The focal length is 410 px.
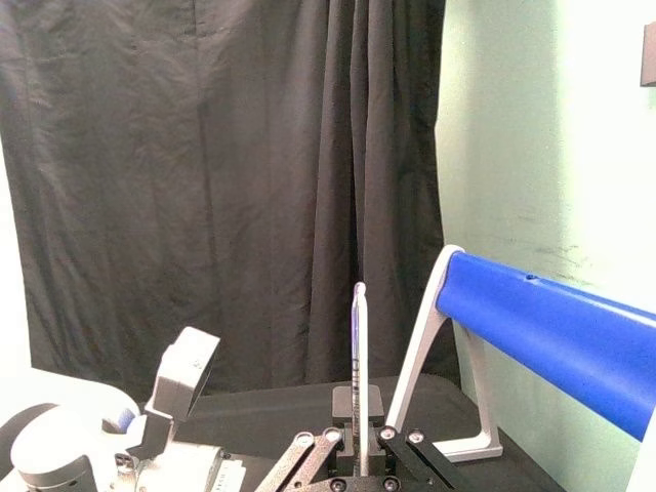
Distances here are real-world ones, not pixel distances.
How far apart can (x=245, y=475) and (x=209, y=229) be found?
959mm

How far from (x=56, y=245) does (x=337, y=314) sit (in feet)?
3.21

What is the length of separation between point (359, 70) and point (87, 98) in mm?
875

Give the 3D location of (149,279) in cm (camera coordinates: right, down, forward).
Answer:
(-57.1, 8.4, 125.7)

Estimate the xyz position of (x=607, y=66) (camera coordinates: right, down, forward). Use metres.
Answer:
(0.466, -0.316, 0.677)

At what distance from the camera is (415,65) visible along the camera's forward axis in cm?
89.8

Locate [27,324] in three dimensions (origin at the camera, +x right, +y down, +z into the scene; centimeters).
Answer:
(-104.6, 24.7, 137.1)

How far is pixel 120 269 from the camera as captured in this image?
1.27m

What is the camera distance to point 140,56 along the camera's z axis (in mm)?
1162

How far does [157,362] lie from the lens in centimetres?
129.0

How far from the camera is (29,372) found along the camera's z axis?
14.49 inches

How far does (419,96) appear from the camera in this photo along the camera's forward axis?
36.08 inches

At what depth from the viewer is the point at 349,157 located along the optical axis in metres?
0.97

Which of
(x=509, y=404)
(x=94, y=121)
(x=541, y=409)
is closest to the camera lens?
(x=541, y=409)

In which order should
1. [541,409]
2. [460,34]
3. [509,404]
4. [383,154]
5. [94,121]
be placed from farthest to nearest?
[94,121], [460,34], [509,404], [541,409], [383,154]

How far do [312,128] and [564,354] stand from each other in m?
0.89

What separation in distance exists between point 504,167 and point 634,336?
0.82 meters

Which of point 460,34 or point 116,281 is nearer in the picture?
point 460,34

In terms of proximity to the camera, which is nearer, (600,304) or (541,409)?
(600,304)

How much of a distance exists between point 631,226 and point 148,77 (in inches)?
48.67

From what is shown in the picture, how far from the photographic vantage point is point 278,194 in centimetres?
111.8

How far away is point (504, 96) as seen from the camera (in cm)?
95.7
